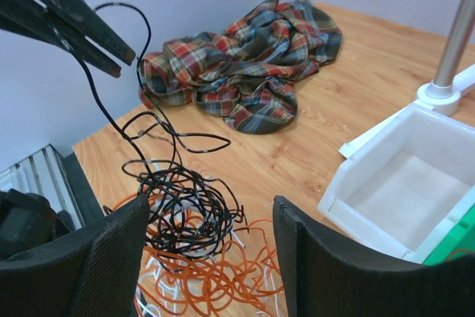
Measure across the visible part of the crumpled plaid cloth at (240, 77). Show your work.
Real size: about 37.5 cm
Edge pixels: (174, 106), (342, 35)
Size in the image = sqrt((342 - 174)^2 + (106 - 35)^2) = 182 px
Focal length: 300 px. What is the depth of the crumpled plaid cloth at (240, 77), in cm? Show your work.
Depth = focal length * real size / size in the image = 300 * 37.5 / 182 = 61.8 cm
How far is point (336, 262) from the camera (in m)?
0.069
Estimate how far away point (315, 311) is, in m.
0.082
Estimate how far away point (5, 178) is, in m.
0.594
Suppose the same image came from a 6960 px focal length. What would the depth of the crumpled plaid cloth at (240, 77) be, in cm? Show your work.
Depth = focal length * real size / size in the image = 6960 * 37.5 / 182 = 1434.1 cm
